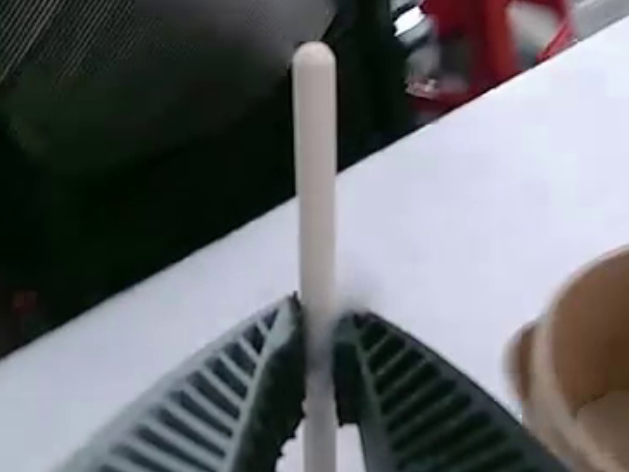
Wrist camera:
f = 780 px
(1) Compare the depth of pixel <584, 156> and pixel <439, 446>; which is closer to the camera?
Solution: pixel <439, 446>
(2) Tell me the distance from the viewpoint to pixel <147, 372>. (Unit: centimetres) Digits only.
Solution: 48.9
(3) Give me the range from the camera to pixel <603, 244>. (Unit: centimetres) Digits only.
Solution: 44.9
(4) What's the camera depth reading for pixel <450, 465> in centimetres? Digits only.
Solution: 9.5
(5) need distance pixel <584, 156> to pixel <493, 438>
(Unit: centimetres) Digits only.
Solution: 42.9
